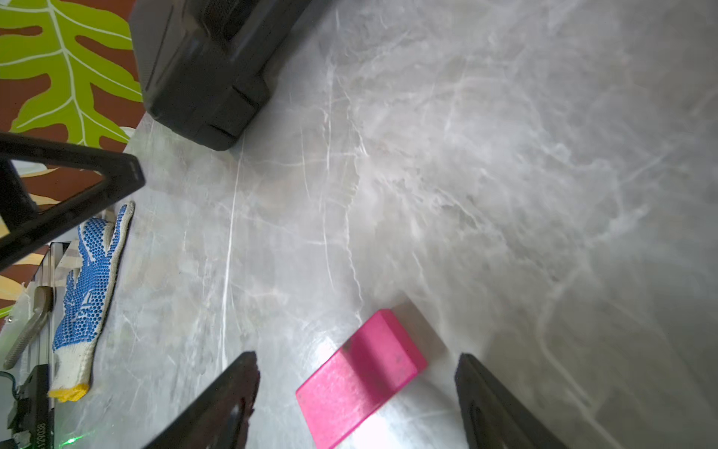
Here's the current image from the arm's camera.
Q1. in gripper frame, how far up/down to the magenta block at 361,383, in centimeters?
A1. 2.1 cm down.

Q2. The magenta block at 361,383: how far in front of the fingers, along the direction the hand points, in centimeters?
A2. 0.8 cm.

